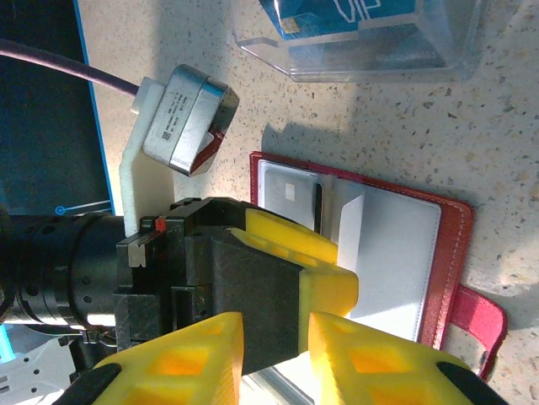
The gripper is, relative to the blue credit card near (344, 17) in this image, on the left.
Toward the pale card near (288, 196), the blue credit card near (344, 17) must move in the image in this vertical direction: down.
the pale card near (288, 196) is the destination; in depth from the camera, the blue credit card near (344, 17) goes farther
